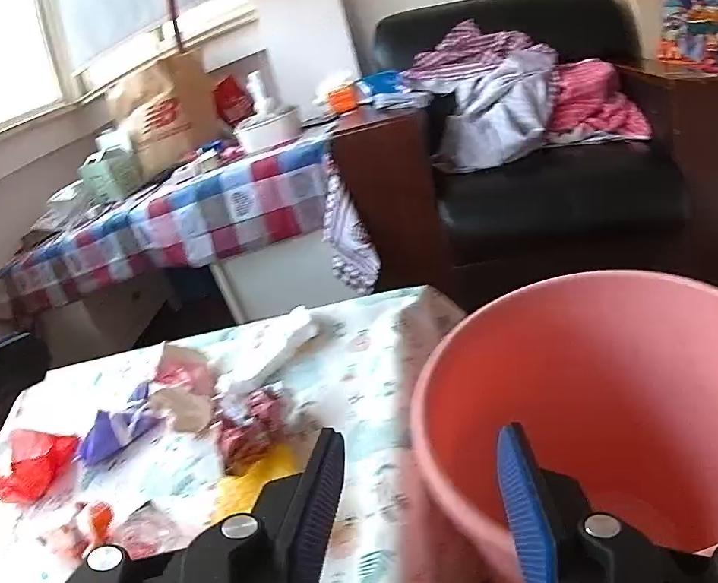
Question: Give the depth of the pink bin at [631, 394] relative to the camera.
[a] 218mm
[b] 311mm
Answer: b

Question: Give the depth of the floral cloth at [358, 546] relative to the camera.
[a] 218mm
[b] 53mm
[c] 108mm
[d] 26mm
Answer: a

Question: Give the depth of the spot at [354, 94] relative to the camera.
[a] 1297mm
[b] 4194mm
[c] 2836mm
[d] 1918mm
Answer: a

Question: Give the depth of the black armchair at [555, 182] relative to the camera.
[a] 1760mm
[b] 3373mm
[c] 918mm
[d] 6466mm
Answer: c

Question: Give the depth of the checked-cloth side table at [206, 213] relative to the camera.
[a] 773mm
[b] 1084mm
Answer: b

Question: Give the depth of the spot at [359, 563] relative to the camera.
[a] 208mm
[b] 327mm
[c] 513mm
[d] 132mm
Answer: a

